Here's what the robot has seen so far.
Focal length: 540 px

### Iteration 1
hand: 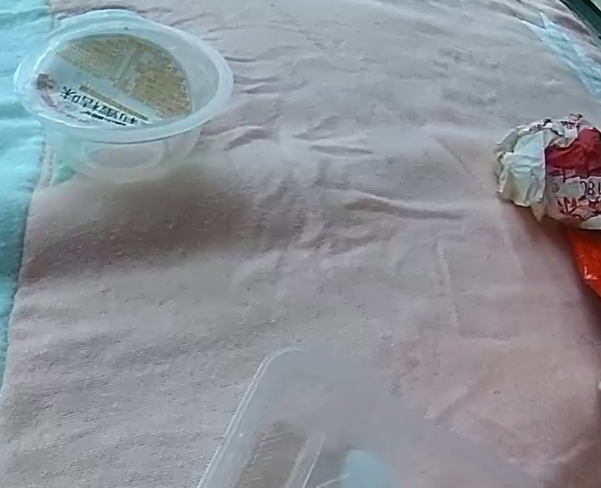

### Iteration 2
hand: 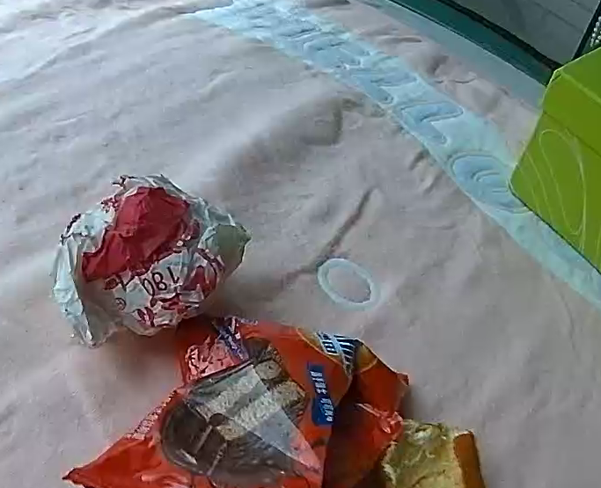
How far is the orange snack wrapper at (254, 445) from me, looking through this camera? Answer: 13.0 centimetres
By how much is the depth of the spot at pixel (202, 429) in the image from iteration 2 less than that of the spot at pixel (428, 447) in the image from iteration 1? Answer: 2.7 centimetres
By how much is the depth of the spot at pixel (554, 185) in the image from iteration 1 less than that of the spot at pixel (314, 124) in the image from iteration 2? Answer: 7.6 centimetres
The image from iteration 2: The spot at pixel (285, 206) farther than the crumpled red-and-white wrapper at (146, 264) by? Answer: 9.3 centimetres
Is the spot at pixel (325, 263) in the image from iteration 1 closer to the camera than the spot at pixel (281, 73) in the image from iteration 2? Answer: yes
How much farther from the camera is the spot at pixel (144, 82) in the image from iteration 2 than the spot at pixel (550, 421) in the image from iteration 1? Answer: 12.6 centimetres
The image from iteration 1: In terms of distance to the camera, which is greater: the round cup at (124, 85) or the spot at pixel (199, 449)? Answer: the round cup at (124, 85)
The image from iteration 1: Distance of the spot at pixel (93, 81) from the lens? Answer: 16.9 centimetres
